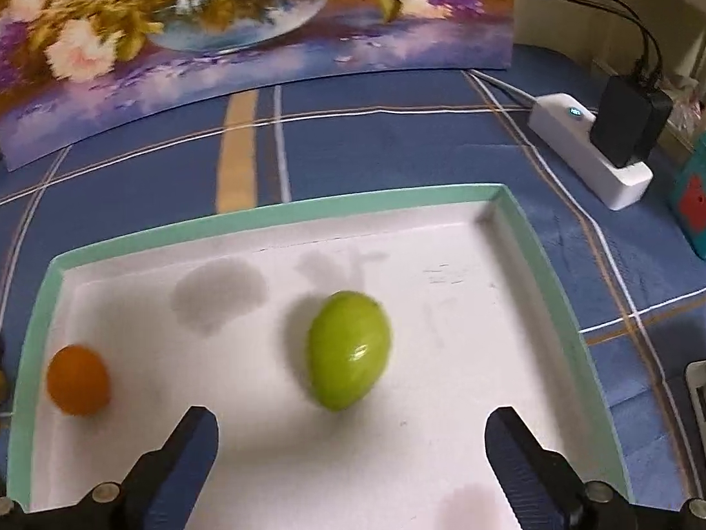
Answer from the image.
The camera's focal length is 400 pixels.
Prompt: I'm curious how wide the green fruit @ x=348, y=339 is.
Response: 0.035 metres

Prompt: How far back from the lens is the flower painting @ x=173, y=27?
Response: 0.271 metres

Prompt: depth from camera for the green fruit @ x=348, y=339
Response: 0.163 metres

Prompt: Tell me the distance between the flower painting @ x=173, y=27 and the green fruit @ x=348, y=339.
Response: 0.332 metres

